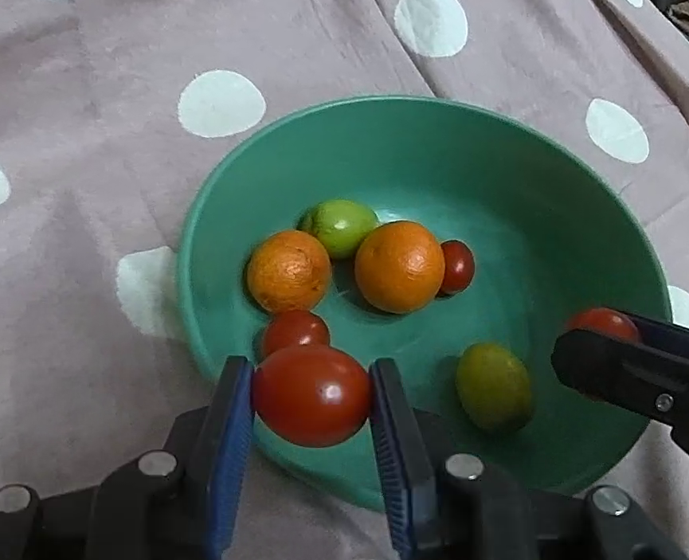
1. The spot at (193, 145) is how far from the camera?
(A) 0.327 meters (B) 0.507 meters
A
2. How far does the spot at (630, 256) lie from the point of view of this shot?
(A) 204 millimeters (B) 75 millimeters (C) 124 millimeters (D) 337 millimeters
A
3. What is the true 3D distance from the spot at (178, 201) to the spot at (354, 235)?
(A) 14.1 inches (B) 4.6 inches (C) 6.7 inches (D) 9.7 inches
B
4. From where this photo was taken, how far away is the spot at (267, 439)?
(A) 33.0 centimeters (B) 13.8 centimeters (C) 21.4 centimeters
B
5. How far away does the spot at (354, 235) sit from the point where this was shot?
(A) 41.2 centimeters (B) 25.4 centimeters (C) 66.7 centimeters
B
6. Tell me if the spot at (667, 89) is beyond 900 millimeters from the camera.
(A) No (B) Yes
A
